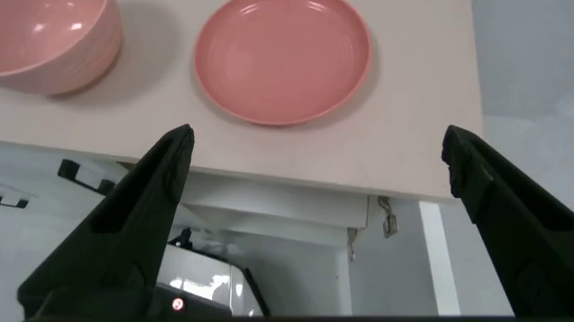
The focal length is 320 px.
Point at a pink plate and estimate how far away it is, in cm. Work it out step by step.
Location: (283, 53)
Endpoints: (194, 54), (369, 54)
Apparent size = 369 - 194 = 175 px
True size ~ 17.4 cm
Distance from the camera = focal length * true size / apparent size = 320 * 17.4 / 175 = 31.8 cm
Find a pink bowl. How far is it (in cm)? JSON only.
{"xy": [51, 18], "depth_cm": 34.7}
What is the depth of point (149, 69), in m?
0.336
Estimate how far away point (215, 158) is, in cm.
29.1
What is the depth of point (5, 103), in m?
0.334
